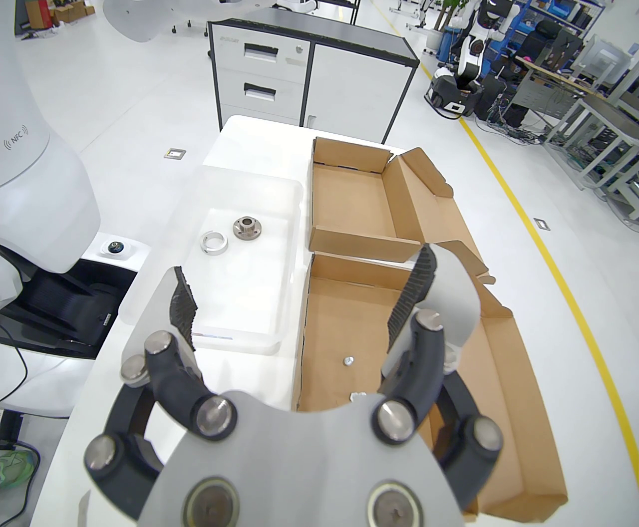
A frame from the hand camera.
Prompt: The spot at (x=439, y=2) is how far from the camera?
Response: ~165.1 inches

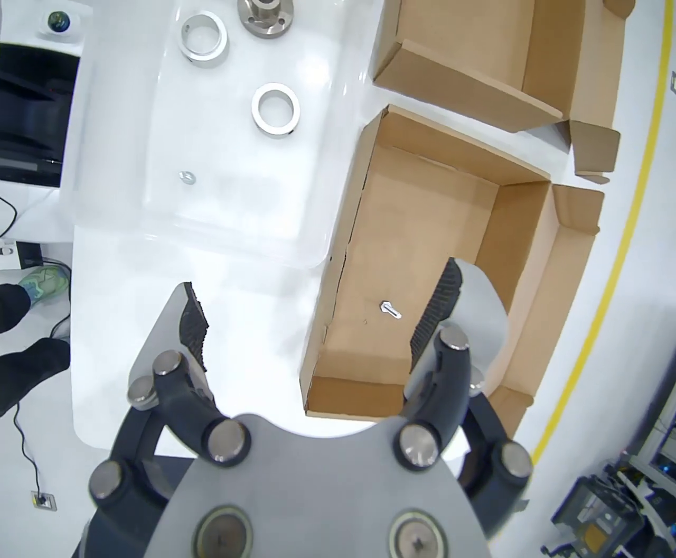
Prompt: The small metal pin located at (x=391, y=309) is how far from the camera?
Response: ~13.0 inches

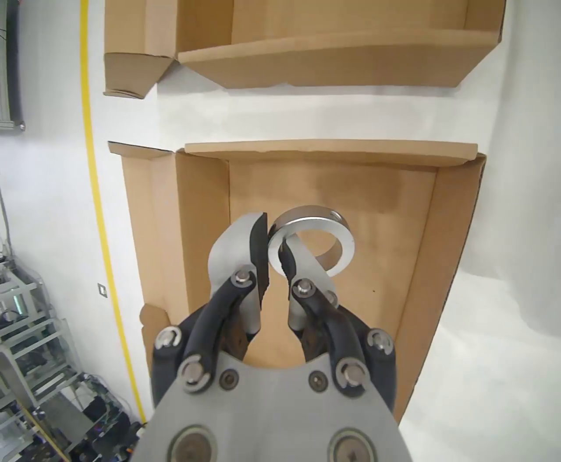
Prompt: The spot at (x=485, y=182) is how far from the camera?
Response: ~6.1 inches

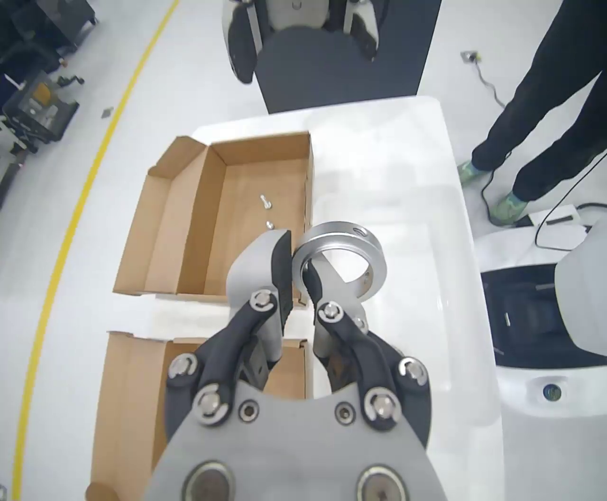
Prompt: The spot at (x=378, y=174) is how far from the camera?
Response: ~17.5 inches

